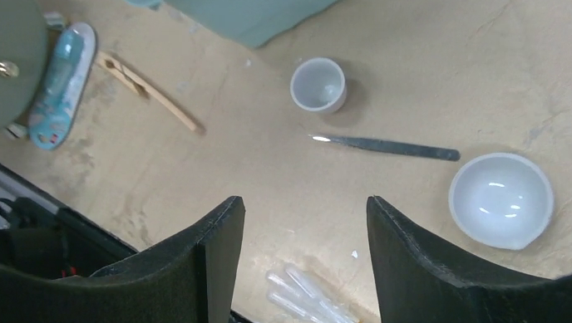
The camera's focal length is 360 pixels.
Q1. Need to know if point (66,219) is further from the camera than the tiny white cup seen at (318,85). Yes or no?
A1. yes

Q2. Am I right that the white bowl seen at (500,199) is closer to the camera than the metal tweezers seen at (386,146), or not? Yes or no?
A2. yes

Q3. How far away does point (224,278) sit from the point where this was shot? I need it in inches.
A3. It's 4.5 inches away.

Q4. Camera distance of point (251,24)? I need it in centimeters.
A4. 31.0 centimeters.

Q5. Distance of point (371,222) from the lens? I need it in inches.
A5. 5.3 inches from the camera.

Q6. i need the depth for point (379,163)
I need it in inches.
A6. Approximately 11.8 inches.

